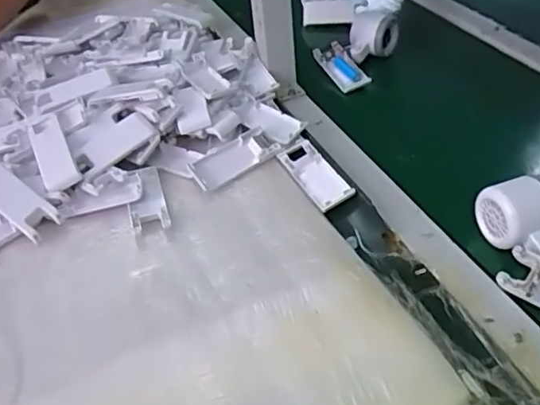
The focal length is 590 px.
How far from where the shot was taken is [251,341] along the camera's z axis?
1.512 feet

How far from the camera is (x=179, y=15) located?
91.3 centimetres

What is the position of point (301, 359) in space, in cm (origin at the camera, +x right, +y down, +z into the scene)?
(2.4, 11.9, 44.4)

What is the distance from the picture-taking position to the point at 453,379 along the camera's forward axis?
420 mm

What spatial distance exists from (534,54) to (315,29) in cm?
33.3

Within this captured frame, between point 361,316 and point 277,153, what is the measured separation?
0.804 ft

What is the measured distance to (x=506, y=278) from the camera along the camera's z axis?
1.583ft

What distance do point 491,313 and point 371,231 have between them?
135 mm

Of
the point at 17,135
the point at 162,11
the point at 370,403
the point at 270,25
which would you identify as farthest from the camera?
the point at 162,11

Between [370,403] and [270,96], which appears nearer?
[370,403]

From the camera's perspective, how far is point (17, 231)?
584mm

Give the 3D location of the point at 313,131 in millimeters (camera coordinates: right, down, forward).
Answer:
(53, -86, 712)

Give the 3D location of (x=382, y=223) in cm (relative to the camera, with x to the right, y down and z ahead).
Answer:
(10.8, 2.1, 56.3)

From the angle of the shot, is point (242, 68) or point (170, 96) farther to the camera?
point (242, 68)

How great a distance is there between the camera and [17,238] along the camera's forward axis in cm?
58.3

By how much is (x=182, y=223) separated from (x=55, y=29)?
1.743ft

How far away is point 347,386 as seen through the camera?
422mm

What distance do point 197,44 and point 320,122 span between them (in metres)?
0.235

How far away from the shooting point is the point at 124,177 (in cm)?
61.8

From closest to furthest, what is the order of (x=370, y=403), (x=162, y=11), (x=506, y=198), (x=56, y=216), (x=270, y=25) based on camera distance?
(x=370, y=403) → (x=506, y=198) → (x=56, y=216) → (x=270, y=25) → (x=162, y=11)

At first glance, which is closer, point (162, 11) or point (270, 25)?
point (270, 25)

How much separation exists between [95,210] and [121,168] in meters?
0.052

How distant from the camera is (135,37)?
2.713ft
